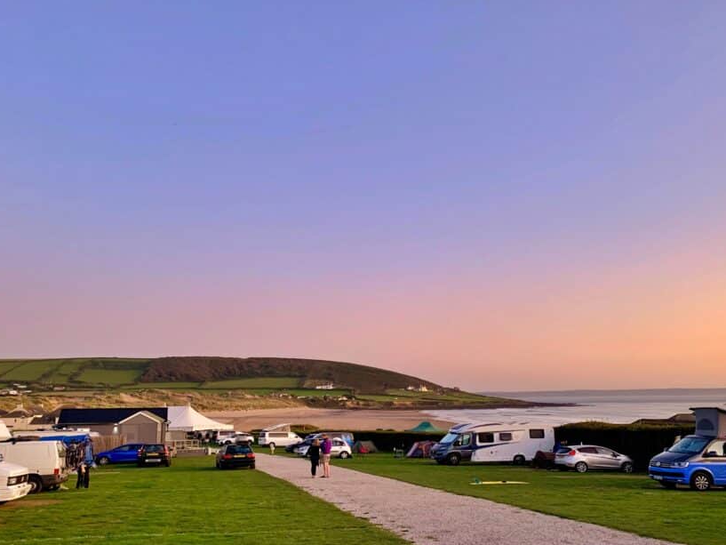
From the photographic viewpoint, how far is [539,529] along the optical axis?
14.6m

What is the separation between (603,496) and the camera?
2178 centimetres

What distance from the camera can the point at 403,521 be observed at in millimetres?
15764

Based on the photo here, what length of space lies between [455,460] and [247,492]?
59.9 feet

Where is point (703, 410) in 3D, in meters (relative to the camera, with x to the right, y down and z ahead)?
(11.99, 4.87, 26.79)

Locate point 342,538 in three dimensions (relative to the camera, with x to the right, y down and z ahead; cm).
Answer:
(-37, 478, 1353)

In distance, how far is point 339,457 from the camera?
1837 inches

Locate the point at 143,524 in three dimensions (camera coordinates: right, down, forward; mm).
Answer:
(-4697, 5405, 16000)

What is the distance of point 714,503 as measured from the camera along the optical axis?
19.9 meters

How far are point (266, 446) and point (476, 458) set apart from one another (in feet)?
87.3

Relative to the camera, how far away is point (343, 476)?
2921 cm

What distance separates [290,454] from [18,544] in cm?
3863

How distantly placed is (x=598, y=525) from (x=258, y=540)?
22.5 ft

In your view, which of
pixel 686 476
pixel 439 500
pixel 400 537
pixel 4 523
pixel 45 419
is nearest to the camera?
pixel 400 537

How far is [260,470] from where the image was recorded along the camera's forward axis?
112 feet

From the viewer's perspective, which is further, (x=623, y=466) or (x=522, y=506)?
(x=623, y=466)

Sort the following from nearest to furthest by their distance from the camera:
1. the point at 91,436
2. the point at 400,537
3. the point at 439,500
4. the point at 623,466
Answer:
the point at 400,537, the point at 439,500, the point at 623,466, the point at 91,436

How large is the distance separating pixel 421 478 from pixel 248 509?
11.5 metres

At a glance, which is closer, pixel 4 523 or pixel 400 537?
pixel 400 537

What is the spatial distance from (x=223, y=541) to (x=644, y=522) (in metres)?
8.78

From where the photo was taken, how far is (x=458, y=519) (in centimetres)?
1608

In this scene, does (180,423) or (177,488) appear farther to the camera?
(180,423)

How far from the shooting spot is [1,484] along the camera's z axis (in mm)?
20238
